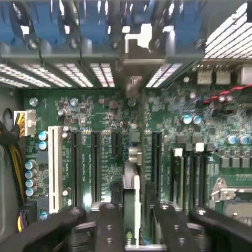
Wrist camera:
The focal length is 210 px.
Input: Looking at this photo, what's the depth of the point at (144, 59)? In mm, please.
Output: 105 millimetres
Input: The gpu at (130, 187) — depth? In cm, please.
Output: 13.4 centimetres
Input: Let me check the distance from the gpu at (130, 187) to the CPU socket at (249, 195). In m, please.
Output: 0.148 metres
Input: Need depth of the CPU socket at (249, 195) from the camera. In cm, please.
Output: 21.0 centimetres
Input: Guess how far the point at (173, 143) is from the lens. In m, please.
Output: 0.209 metres
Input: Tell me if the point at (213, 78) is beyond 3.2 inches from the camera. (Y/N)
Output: Y
